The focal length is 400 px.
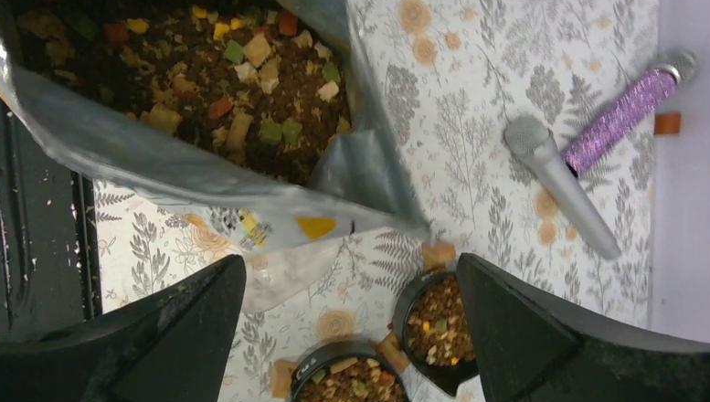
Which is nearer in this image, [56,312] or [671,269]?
[56,312]

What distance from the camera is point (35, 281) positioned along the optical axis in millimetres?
366

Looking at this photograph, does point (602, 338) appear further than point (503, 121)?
No

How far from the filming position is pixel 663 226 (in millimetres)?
567

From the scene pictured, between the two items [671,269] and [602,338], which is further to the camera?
[671,269]

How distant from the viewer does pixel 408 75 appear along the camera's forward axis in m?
0.46

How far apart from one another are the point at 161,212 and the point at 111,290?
0.09m

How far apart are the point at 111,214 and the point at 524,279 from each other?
0.49 metres

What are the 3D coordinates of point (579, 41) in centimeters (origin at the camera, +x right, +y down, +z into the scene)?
(29.3, -20.8, 51.8)

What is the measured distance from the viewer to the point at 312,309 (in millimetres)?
440

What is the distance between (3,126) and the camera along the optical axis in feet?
1.16

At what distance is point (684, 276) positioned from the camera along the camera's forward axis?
0.54m

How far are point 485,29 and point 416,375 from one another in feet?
1.40

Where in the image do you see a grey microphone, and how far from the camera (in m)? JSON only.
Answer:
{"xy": [559, 185], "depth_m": 0.484}

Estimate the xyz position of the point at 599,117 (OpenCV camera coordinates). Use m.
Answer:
(0.317, -0.108, 0.512)

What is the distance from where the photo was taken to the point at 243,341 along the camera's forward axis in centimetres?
42.1

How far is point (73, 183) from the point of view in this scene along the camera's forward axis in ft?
1.22

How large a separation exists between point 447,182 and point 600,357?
422 millimetres
